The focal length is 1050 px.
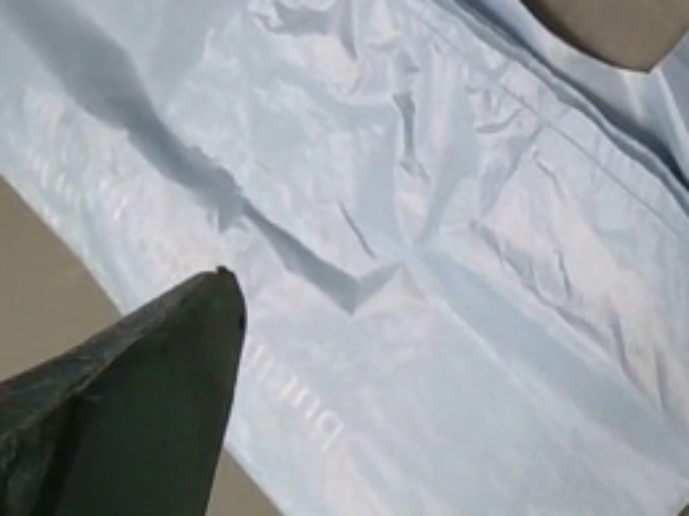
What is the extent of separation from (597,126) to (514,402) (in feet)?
0.29

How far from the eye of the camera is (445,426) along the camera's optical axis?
0.32 meters

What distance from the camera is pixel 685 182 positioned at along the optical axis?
0.24 metres

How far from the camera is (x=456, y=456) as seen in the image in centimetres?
31.8

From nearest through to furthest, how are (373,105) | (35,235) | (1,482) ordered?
(1,482) → (373,105) → (35,235)

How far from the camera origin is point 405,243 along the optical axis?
30.8 centimetres

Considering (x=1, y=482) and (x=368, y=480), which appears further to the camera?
(x=368, y=480)

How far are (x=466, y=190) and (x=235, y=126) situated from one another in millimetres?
89

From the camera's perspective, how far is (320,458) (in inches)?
14.13

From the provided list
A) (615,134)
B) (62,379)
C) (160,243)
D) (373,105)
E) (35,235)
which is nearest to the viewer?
(62,379)

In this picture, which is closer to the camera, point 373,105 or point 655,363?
point 655,363

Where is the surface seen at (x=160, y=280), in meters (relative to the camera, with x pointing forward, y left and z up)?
(0.380, 0.062, -0.007)

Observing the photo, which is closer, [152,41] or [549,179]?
[549,179]

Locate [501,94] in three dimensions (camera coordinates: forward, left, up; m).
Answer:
(0.269, -0.041, 0.043)

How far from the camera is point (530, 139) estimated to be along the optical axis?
268 millimetres

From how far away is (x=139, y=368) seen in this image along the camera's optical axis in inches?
4.45

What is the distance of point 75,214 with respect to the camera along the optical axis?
1.314ft

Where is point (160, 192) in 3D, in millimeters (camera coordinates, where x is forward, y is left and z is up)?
(371, 62, 23)

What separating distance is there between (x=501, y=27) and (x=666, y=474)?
0.402ft

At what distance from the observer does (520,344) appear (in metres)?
0.29

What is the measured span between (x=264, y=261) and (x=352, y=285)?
36 millimetres

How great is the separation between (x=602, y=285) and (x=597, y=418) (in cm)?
3.8

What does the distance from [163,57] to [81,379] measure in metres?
0.26
